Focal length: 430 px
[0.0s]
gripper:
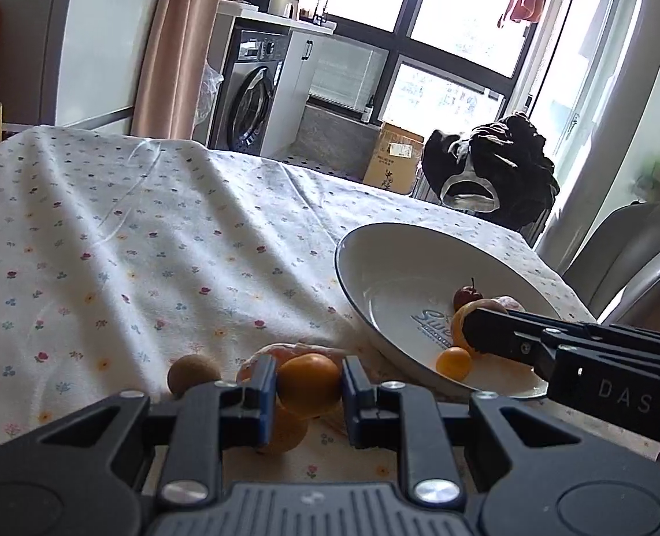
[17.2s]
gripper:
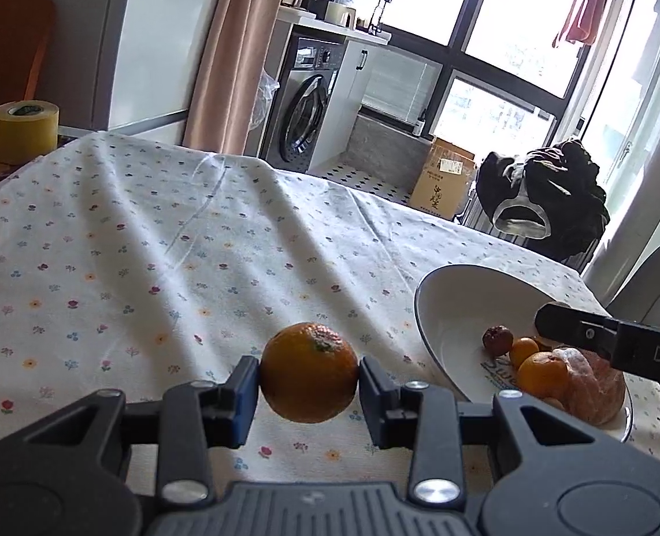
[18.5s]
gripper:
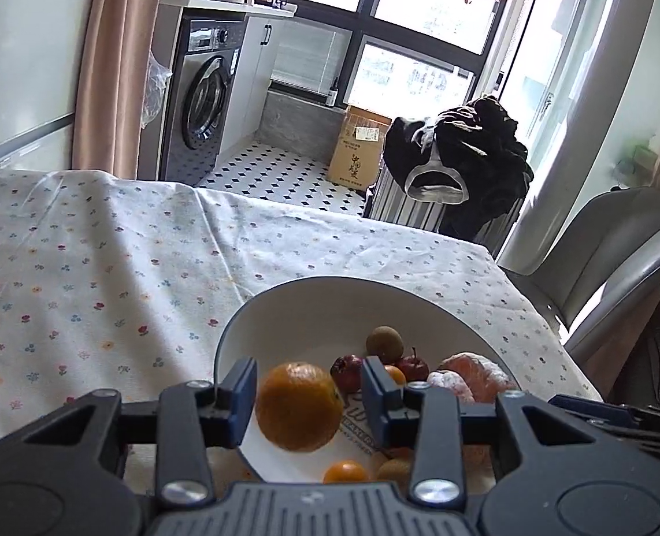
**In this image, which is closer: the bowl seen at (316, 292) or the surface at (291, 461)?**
surface at (291, 461)

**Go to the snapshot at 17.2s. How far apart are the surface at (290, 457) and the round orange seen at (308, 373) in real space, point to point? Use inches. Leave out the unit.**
4.0

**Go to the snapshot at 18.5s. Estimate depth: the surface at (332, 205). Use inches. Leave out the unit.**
89.5

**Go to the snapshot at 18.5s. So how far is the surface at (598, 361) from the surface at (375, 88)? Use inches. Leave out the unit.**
86.1

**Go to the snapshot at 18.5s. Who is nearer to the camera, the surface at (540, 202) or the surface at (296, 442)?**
surface at (296, 442)

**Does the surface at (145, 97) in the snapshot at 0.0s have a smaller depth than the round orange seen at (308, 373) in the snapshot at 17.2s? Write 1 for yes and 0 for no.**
0

